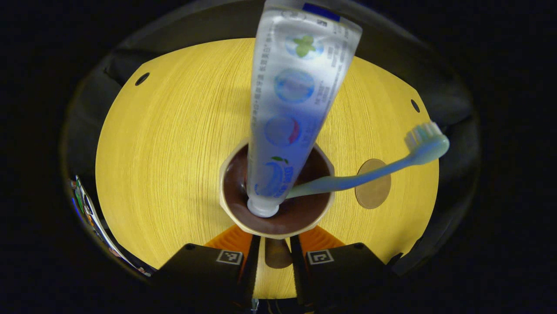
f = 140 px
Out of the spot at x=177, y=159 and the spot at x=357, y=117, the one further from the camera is the spot at x=357, y=117.
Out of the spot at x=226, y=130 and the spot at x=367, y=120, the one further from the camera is the spot at x=367, y=120.
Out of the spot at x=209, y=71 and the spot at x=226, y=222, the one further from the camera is the spot at x=209, y=71.
